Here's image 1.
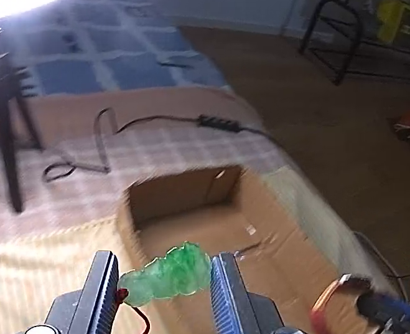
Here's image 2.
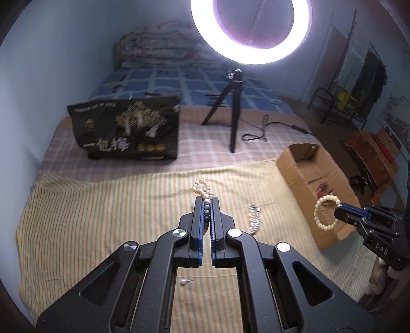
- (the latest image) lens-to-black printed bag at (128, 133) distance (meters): 0.282
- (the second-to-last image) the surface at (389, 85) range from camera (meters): 2.145
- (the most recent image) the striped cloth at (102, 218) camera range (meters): 0.227
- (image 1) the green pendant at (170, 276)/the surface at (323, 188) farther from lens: surface at (323, 188)
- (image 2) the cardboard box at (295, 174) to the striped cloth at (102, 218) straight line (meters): 0.397
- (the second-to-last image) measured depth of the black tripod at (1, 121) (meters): 0.362
